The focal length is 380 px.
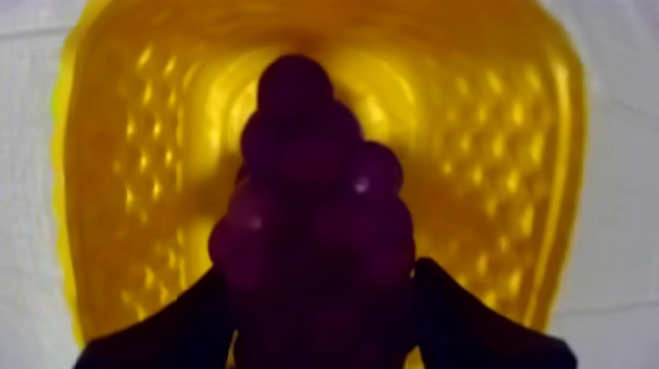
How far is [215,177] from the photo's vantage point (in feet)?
0.646

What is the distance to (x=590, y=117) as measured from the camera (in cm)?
22.6

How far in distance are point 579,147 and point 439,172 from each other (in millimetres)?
116

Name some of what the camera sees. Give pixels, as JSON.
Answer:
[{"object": "yellow basket", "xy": [127, 196]}]

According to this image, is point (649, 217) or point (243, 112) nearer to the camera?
point (243, 112)

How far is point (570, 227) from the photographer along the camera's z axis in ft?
0.791

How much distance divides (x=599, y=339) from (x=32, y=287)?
0.475 m

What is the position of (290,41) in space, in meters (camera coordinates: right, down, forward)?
(-0.025, -0.074, 0.185)

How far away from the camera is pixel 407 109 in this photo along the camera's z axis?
206 millimetres

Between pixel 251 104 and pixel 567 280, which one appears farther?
pixel 567 280

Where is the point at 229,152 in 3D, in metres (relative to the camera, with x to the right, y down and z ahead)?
(-0.059, -0.018, 0.198)

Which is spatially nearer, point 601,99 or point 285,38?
point 285,38

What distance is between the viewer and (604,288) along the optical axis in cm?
26.0

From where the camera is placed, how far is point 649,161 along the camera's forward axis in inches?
9.51

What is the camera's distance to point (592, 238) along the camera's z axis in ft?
0.809

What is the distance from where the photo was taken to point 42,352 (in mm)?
215

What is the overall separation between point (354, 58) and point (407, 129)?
0.160 ft

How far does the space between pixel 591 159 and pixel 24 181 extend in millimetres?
395
